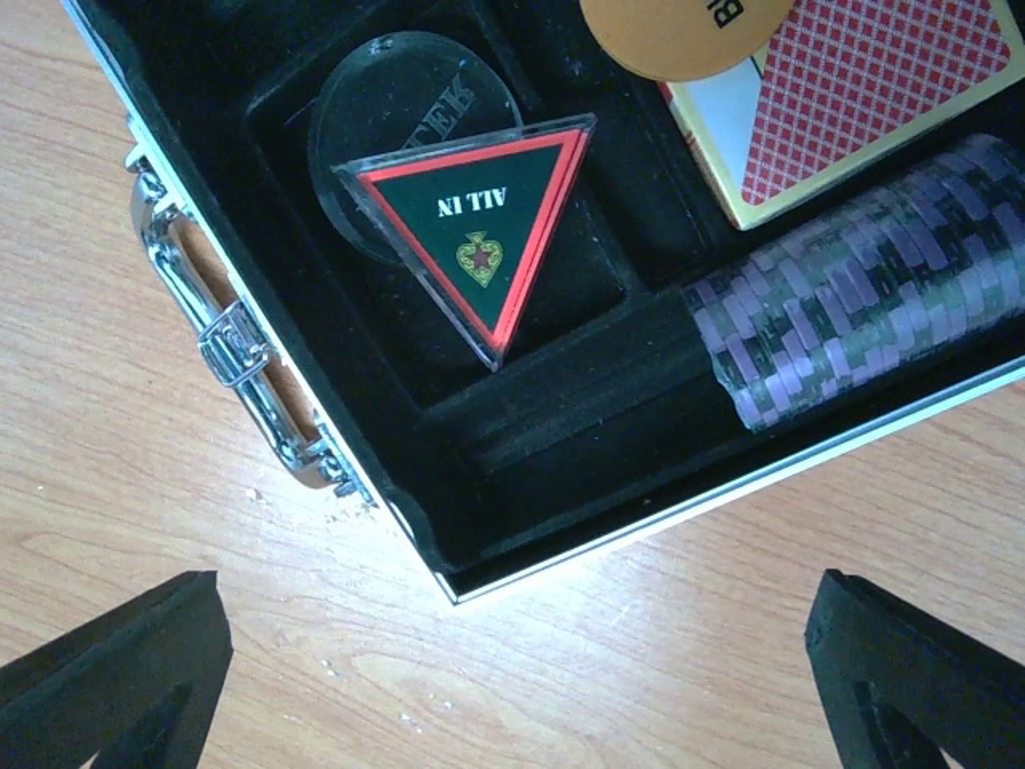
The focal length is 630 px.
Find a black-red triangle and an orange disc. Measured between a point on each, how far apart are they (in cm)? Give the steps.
Black-red triangle: pixel (481, 225), depth ~ 16.6 cm
Orange disc: pixel (681, 32), depth ~ 13.7 cm
Gap across the image ~ 5.8 cm
Depth gap = 16.6 - 13.7 = 2.9 cm
Distance = sqrt(gap across the image**2 + depth gap**2) = sqrt(5.8**2 + 2.9**2) = 6.5 cm
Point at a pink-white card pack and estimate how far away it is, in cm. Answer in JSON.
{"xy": [865, 96], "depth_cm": 13.6}
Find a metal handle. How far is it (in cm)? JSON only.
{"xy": [225, 345], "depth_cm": 19.9}
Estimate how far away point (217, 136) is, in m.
0.17
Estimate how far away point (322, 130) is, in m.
0.17
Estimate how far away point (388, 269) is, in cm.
18.6
